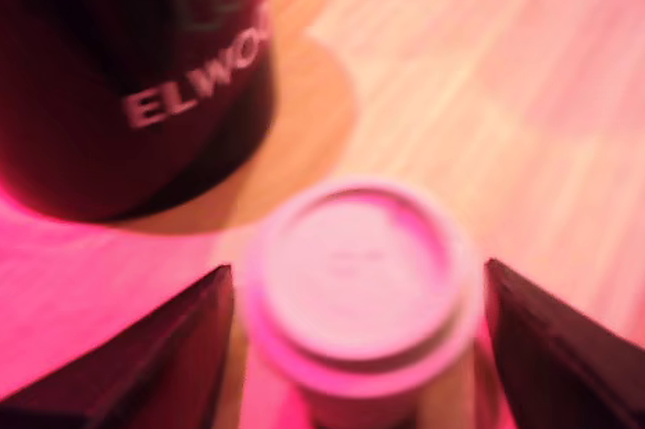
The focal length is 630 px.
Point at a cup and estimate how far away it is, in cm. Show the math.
Pixel: (362, 304)
Opposite edges: (276, 370), (453, 222)
Size in pixels = √((453 − 276)² + (370 − 222)²) = 231 px
Actual size ≈ 3.3 cm
Distance from the camera = focal length × actual size / size in pixels = 630 × 3.3 / 231 = 9.0 cm
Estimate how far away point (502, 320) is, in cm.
11.2
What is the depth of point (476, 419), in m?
0.118
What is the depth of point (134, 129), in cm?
13.2
